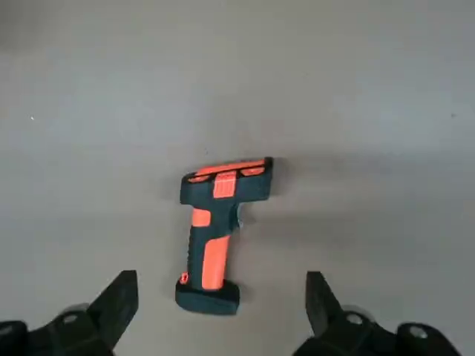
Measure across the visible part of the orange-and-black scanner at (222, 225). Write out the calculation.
Physical size ≈ 18.1 cm
Opposite edges: (216, 314), (227, 163)
Apparent size = √((227 - 216)² + (314 - 163)²) = 151 px
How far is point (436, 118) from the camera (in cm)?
34.1
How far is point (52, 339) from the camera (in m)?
0.09
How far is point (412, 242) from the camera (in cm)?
36.1
